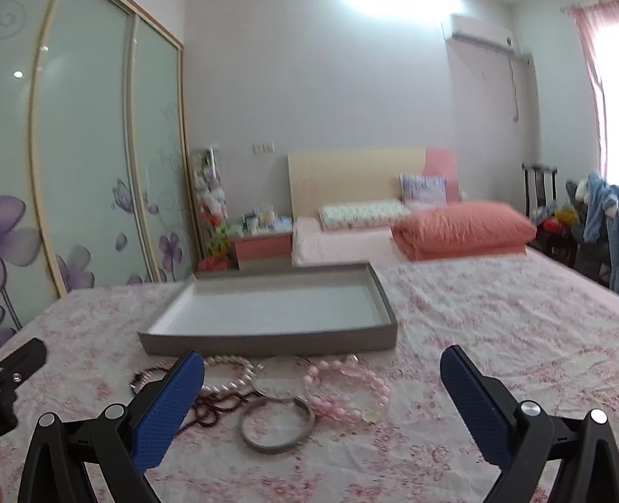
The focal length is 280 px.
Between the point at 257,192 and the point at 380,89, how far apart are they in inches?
54.96

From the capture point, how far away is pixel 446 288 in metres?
0.42

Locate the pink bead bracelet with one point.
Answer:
(351, 393)

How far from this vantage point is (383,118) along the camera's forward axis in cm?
219.7

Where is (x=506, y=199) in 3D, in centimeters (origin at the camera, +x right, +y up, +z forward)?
(201.1, 57.1, 239.2)

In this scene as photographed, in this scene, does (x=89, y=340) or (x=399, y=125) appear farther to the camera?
(x=399, y=125)

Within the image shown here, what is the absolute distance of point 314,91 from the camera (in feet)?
6.96

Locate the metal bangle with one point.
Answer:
[276, 424]

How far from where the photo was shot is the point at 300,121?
7.209ft

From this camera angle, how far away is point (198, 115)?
7.016 feet

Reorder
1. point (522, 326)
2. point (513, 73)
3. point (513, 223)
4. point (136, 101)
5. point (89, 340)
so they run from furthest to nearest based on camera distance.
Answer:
point (513, 73) > point (136, 101) > point (513, 223) > point (89, 340) > point (522, 326)

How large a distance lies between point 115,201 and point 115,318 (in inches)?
46.77

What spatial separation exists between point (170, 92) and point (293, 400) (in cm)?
243.2

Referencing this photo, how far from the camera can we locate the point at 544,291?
0.36 meters

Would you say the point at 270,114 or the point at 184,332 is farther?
the point at 270,114

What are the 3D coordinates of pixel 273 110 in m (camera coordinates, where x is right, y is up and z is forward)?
(-0.306, 1.176, 2.163)

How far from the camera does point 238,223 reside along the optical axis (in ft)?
7.86

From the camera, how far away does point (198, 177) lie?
6.889ft

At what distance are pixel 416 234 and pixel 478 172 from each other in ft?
5.63
